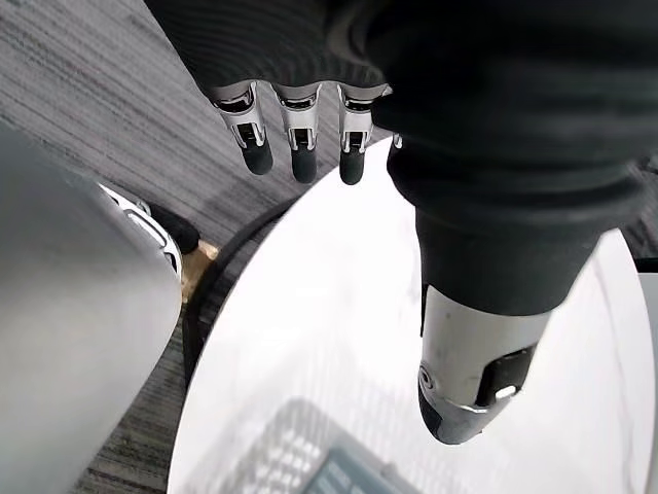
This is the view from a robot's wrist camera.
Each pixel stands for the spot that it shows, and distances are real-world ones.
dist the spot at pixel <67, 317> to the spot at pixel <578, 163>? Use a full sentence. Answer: A straight line from the spot at pixel <67, 317> to the spot at pixel <578, 163> would be 175 mm long.
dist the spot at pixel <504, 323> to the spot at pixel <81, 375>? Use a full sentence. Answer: A straight line from the spot at pixel <504, 323> to the spot at pixel <81, 375> would be 166 mm long.
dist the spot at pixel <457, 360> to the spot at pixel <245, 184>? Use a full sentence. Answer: A straight line from the spot at pixel <457, 360> to the spot at pixel <245, 184> would be 587 mm long.
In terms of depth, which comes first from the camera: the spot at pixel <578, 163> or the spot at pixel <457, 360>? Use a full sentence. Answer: Of the spot at pixel <578, 163> and the spot at pixel <457, 360>, the shallower in depth is the spot at pixel <578, 163>.
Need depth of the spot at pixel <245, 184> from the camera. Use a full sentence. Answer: The distance from the camera to the spot at pixel <245, 184> is 601 mm.
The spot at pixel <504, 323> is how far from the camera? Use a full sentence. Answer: Relative to the camera, the spot at pixel <504, 323> sits at a depth of 68 mm.
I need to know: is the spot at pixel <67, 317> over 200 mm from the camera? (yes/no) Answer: No.
